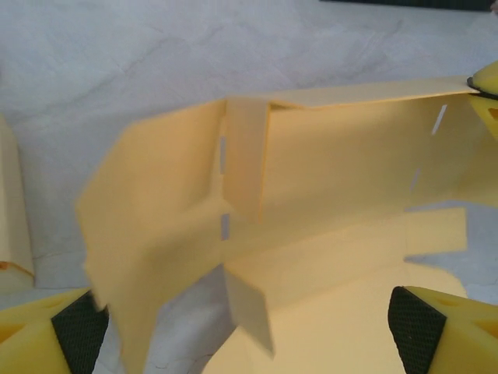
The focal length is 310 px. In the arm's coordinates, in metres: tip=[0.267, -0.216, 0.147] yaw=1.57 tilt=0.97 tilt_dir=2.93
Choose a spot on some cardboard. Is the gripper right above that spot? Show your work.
Cardboard: pixel (289, 188)
Spot straight below the gripper: (190, 328)
Gap right in the picture ≈ 0.039 m
Gap up in the picture ≈ 0.067 m
Picture right, in the arm's axes = (cos(yaw), sin(yaw)) = (cos(1.57), sin(1.57)) = (0.001, 1.000)
Picture up, in the arm's axes = (-sin(yaw), cos(yaw)) = (-1.000, 0.001)
Move = gap right × picture right + gap up × picture up = 0.039 × (0.001, 1.000) + 0.067 × (-1.000, 0.001) = (-0.067, 0.039) m
Goal = tip + move = (0.267, -0.216) + (-0.067, 0.039) = (0.200, -0.177) m
Length of the move = √((-0.067)² + 0.039²) = 0.078 m
Lined up (within 0.02 m)? 0.078 ≥ 0.02, so no
